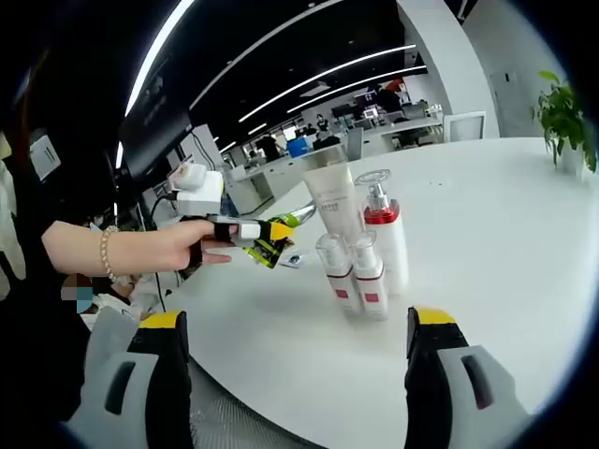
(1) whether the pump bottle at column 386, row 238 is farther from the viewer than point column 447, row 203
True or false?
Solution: False
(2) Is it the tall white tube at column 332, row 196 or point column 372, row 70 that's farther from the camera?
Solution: point column 372, row 70
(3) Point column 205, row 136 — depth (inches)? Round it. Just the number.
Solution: 164
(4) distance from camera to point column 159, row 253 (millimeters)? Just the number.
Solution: 215
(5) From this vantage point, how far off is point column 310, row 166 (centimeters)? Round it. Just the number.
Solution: 283
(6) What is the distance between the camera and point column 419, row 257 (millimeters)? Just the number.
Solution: 277
